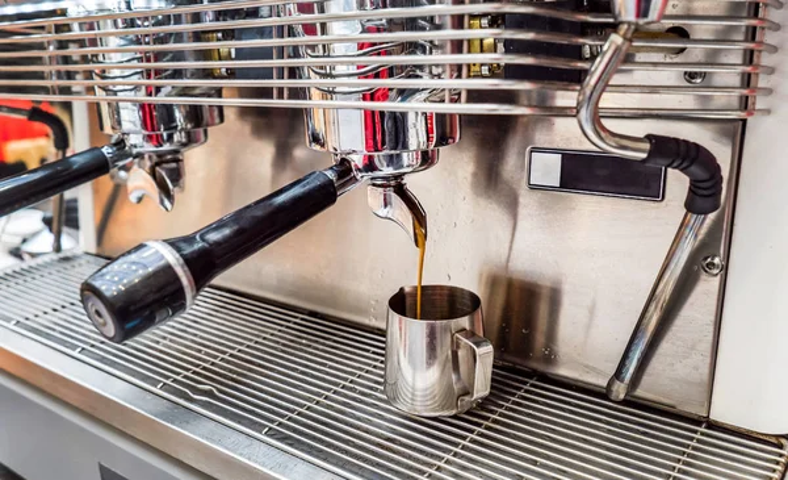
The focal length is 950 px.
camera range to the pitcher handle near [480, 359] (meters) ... 0.590
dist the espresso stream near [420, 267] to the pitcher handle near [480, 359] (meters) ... 0.080
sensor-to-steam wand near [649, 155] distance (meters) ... 0.500
